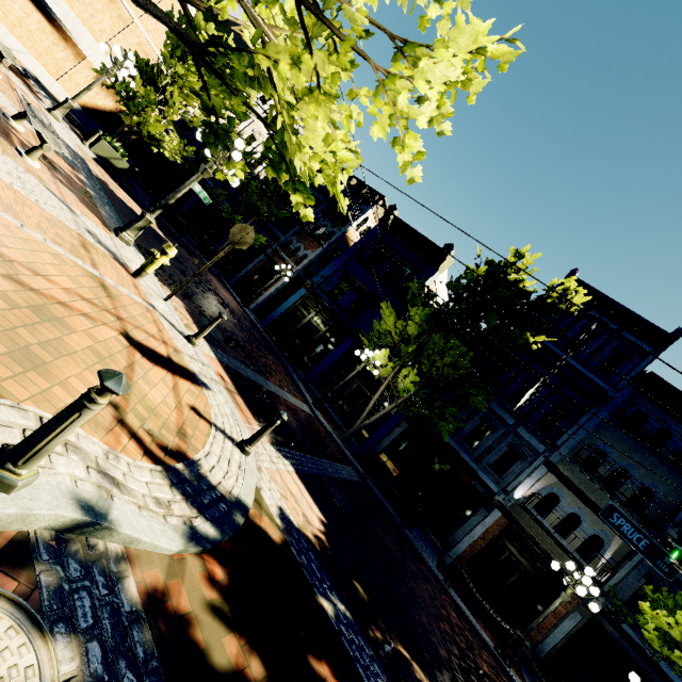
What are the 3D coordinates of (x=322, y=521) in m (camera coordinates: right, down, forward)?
(-0.34, 3.26, 6.16)

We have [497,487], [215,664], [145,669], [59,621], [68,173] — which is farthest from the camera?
[497,487]

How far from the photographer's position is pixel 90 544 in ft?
7.49

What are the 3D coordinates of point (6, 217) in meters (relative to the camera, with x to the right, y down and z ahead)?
(-4.12, -1.52, 4.21)

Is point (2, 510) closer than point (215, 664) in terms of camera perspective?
Yes

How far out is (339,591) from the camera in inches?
188

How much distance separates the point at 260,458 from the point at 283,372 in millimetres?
9824

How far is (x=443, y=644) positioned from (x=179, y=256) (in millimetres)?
15244

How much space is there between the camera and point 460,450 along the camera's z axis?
15.9 metres

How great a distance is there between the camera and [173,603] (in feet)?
8.13

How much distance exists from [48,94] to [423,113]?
70.6 ft

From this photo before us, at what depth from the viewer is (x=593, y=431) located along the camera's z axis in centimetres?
1509

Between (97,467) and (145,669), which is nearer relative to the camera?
(145,669)

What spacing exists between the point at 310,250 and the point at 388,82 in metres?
22.2

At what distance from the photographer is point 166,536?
9.13 feet

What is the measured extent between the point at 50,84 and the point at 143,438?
22.8 meters

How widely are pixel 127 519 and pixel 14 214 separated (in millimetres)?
4516

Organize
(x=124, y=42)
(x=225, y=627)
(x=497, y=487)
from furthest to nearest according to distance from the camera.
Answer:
1. (x=124, y=42)
2. (x=497, y=487)
3. (x=225, y=627)

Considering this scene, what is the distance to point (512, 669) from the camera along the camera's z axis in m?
9.81

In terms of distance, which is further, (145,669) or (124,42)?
(124,42)

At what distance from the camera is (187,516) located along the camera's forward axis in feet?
10.5

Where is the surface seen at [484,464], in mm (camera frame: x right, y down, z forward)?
(6574, 5645, 15641)

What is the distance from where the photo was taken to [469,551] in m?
14.3
